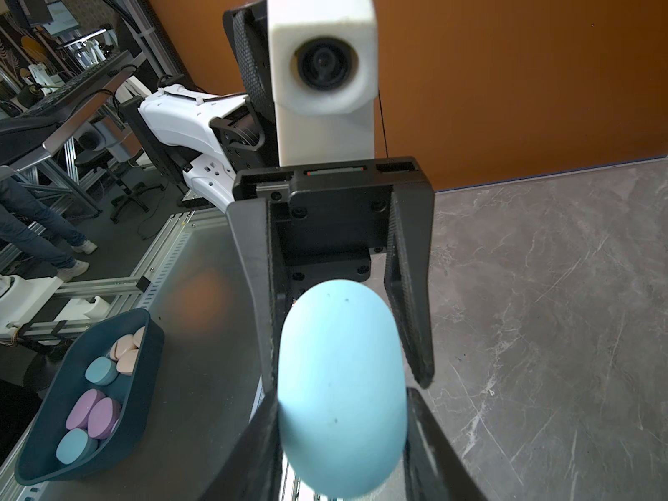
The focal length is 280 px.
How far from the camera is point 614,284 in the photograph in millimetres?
416

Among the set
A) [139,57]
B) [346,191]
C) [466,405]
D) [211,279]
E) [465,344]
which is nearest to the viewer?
[346,191]

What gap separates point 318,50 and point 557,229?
583 mm

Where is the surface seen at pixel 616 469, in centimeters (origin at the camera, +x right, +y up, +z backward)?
(30.8, -22.3, -30.0)

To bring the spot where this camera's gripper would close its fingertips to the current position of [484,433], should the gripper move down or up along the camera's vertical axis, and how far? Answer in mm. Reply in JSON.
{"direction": "down", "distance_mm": 167}

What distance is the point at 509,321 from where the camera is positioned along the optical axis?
0.43 metres

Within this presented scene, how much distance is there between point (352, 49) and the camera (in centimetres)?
9.6

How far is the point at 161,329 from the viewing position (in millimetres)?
582

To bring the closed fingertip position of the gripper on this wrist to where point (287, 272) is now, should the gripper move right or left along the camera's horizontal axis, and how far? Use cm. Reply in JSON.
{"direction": "left", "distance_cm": 2.9}

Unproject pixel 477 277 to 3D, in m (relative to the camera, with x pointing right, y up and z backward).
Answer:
(0.253, -0.043, -0.487)

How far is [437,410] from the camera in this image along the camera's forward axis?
381 mm

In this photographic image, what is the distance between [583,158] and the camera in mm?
602

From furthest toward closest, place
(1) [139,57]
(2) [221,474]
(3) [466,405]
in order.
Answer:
(1) [139,57] → (3) [466,405] → (2) [221,474]

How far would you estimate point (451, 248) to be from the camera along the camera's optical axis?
0.54m

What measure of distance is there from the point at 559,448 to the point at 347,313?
1.309ft

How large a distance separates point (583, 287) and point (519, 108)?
0.34 metres

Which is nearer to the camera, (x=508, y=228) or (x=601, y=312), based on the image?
(x=601, y=312)

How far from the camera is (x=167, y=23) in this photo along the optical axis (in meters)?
0.51

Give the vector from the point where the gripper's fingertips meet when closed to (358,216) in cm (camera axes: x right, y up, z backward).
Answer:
(1.0, 6.5, -5.0)

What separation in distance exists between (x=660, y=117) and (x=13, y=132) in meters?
1.02

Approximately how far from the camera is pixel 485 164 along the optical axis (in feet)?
2.09

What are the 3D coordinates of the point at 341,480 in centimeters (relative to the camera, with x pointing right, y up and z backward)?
(0.2, -5.8, -7.8)

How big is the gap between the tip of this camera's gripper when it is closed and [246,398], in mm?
431

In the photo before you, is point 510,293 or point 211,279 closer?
point 510,293

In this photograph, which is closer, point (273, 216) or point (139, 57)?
point (273, 216)

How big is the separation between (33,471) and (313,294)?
2.030ft

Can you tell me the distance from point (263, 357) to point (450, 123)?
621mm
